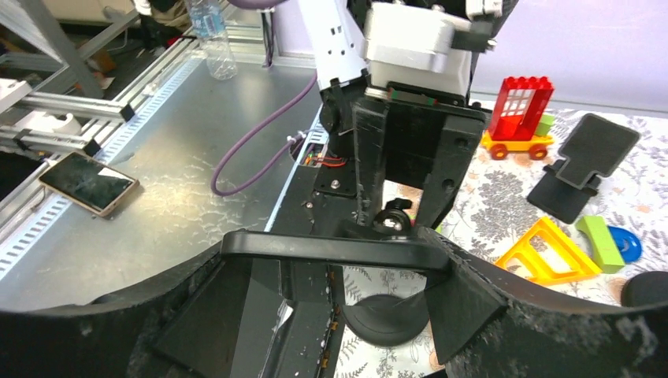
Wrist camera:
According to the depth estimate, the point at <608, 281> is 0.432 meters from the camera.
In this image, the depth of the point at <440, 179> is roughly 0.221 meters.
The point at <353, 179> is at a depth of 0.550 meters.
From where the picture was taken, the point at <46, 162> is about 0.617 meters away.
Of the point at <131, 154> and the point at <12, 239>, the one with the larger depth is the point at <131, 154>.
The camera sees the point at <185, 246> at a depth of 0.494 meters.
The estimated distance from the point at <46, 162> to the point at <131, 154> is 0.156 meters.
